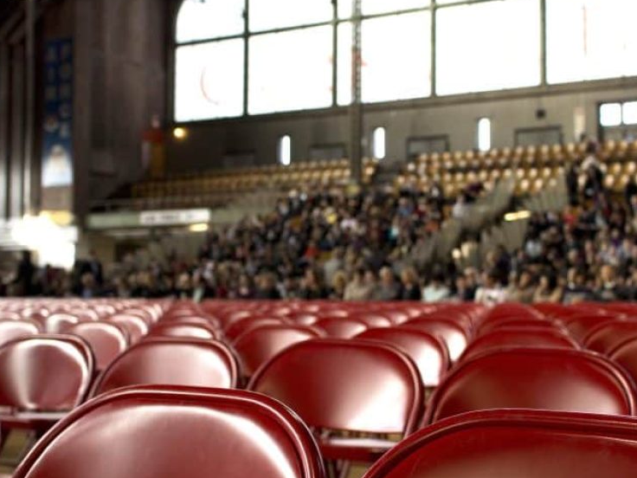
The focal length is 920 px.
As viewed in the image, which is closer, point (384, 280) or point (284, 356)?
point (284, 356)

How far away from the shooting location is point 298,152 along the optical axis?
1302 inches

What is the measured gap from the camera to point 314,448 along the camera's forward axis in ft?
5.63

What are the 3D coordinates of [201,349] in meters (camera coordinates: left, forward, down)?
(0.47, 3.75, 0.44)

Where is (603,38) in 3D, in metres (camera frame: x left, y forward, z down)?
(-8.63, 27.50, -6.07)

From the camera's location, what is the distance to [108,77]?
1334 inches

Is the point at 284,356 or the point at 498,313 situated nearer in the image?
the point at 284,356

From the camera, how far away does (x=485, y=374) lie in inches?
113

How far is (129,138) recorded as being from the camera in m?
34.7

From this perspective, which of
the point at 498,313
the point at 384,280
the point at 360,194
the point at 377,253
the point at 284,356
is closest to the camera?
the point at 284,356

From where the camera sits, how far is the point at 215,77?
3541cm

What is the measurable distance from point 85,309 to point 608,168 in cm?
1696

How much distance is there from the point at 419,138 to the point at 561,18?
593cm

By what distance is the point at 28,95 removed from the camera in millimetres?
34075

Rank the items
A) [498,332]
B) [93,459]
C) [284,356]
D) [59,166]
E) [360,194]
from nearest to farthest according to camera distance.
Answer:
[93,459]
[284,356]
[498,332]
[360,194]
[59,166]

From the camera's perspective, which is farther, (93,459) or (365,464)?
(365,464)

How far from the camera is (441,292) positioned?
16.3 m

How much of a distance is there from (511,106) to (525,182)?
19.1 feet

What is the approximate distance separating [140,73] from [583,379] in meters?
33.9

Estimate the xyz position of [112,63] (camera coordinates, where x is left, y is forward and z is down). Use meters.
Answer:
(7.48, 34.05, -6.37)

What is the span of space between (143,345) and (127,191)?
103ft

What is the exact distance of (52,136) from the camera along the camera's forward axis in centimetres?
3317

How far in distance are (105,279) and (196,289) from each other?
7.37 meters
